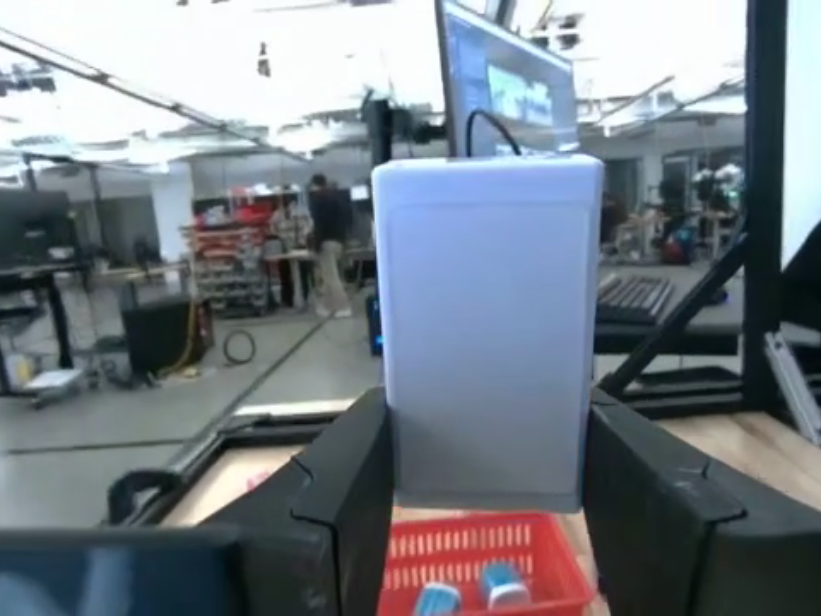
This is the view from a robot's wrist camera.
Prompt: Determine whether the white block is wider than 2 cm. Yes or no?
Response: yes

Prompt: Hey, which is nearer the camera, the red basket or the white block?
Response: white block

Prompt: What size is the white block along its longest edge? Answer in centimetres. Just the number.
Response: 6.2

